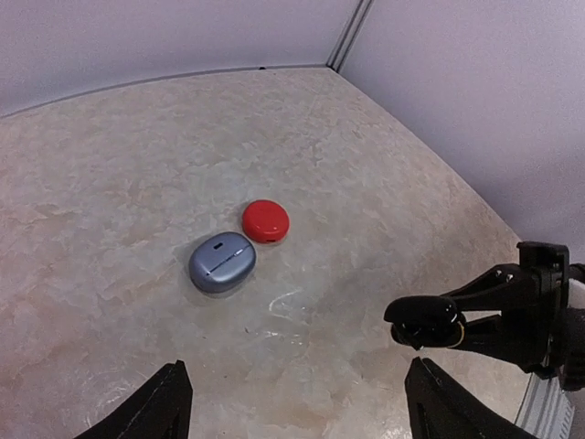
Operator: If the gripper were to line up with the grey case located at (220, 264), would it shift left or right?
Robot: left
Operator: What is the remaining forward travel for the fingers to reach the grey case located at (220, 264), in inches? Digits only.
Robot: 6.3
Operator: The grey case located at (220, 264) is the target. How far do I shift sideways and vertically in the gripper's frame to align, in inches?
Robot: 2.4 left, 2.5 down
